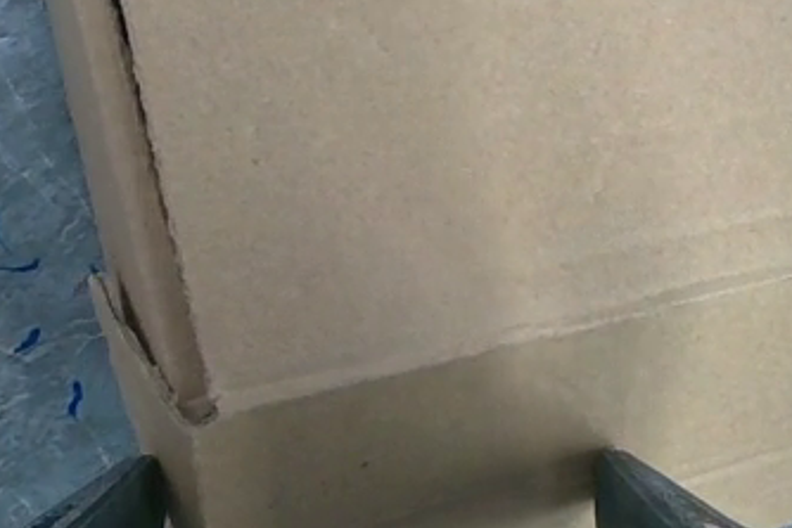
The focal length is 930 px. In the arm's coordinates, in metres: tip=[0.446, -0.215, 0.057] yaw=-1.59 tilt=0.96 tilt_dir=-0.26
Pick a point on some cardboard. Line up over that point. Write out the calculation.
Cardboard: at (534, 131)
Going straight down, the gripper lands at: (367, 475)
Error right in the image: about 0.017 m
Error up in the image: about 0.050 m
Image right, in the arm's axes = (cos(yaw), sin(yaw)) = (cos(-1.59), sin(-1.59)) = (-0.019, -1.000)
Image up, in the arm's axes = (-sin(yaw), cos(yaw)) = (1.000, -0.019)
Move = error right * image right + error up * image up = 0.017 * (-0.019, -1.000) + 0.050 * (1.000, -0.019) = (0.050, -0.018) m
New position = tip + move = (0.446, -0.215) + (0.050, -0.018) = (0.496, -0.233) m
Length of the move = sqrt(0.050^2 + (-0.018)^2) = 0.053 m
Lined up already (within 0.02 m)? 0.053 >= 0.02, so no
